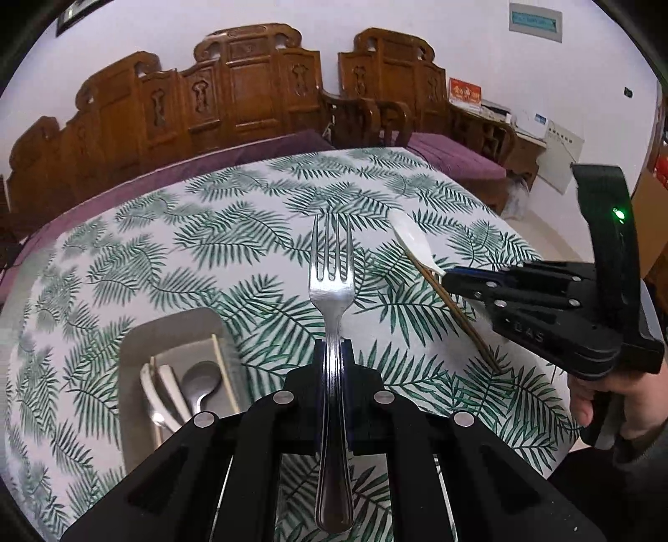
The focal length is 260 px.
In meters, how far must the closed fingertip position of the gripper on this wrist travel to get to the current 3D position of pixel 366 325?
0.15

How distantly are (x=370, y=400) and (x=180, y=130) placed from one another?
134.2cm

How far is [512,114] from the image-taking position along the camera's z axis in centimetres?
119.2

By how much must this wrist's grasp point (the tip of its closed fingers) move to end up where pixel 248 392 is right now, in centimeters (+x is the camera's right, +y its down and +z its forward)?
(-8.2, 7.1, 9.3)

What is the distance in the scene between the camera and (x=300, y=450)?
6.7 cm

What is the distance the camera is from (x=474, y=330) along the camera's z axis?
27.2 centimetres

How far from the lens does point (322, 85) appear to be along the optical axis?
101.2 cm

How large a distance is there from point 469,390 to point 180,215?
54.8 cm

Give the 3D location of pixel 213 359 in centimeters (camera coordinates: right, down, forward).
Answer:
(-12.6, 8.0, 24.2)

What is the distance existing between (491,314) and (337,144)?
107.3 cm

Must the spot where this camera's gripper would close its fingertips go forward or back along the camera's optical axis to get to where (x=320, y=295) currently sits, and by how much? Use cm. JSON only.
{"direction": "forward", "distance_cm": 2.0}

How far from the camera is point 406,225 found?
0.22 metres

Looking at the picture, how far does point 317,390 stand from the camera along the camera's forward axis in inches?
3.40

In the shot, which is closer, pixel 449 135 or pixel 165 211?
pixel 165 211

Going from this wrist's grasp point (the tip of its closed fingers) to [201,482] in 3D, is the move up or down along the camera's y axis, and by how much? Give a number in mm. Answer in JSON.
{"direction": "down", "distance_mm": 17}

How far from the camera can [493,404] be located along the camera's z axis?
21.3cm

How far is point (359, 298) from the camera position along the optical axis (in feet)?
1.01

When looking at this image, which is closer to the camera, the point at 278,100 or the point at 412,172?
the point at 412,172

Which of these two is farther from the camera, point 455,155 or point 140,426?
point 455,155

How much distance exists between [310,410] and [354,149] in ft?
2.36

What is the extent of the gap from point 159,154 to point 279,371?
1.25 meters

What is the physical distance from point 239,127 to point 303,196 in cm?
87.9

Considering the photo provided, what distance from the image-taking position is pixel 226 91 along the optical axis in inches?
34.70

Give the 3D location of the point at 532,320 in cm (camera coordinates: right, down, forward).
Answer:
(10.6, 2.0, 10.6)

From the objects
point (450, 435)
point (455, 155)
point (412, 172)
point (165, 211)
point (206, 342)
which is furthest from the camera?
point (455, 155)

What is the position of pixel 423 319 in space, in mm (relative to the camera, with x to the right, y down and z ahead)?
(106, 42, 288)

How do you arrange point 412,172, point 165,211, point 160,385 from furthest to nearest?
point 412,172 → point 165,211 → point 160,385
